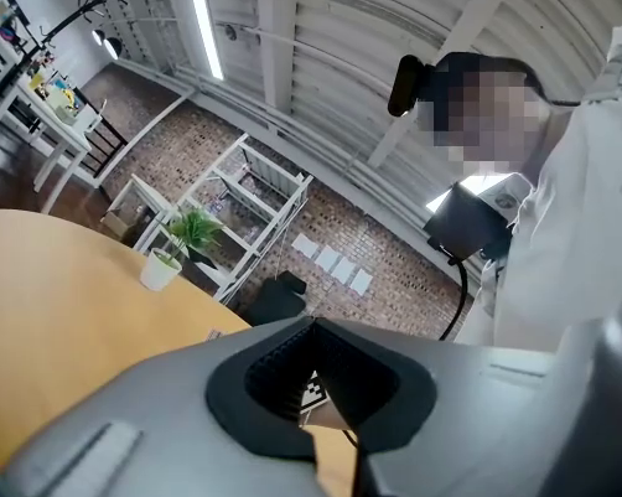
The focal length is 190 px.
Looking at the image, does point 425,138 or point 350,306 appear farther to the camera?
point 350,306

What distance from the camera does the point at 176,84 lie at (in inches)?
98.37

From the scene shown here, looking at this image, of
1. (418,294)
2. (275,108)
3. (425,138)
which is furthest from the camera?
(418,294)

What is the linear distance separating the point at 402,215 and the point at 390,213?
0.866 feet

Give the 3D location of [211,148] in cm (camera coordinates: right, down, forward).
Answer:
(-161.7, -158.0, 252.5)

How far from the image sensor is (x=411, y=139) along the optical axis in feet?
5.869

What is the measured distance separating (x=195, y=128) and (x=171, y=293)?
334.8 centimetres

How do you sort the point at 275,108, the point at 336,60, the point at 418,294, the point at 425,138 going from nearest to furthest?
the point at 336,60, the point at 425,138, the point at 275,108, the point at 418,294

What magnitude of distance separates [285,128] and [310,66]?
0.907 meters

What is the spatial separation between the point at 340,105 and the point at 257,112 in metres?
1.268

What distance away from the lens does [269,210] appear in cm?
182.9

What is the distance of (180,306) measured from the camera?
0.527m

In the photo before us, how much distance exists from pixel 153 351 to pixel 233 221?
2.295 m

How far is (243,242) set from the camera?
5.864 ft

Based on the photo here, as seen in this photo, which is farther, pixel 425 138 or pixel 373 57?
pixel 425 138

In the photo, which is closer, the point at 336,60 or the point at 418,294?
the point at 336,60

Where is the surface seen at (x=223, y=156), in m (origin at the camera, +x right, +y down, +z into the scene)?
(-1.009, -1.032, 1.863)

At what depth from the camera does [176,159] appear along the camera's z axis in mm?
2412

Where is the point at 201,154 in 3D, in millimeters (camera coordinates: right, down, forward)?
(-1759, -1461, 2487)

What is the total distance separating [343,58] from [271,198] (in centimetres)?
194.1

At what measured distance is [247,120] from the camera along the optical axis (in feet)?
8.736

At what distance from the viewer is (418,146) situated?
1828mm

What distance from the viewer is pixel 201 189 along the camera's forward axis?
7.884 ft
